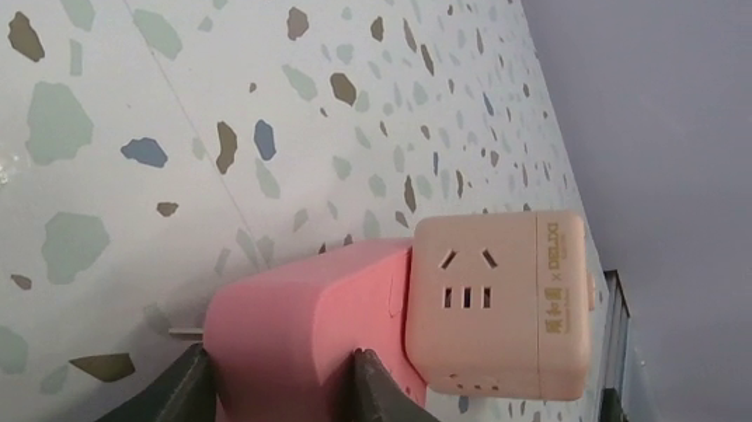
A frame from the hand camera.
How wide is the plug at (501, 283) where the fingers would close on it, in centimetres? Number only.

5.8

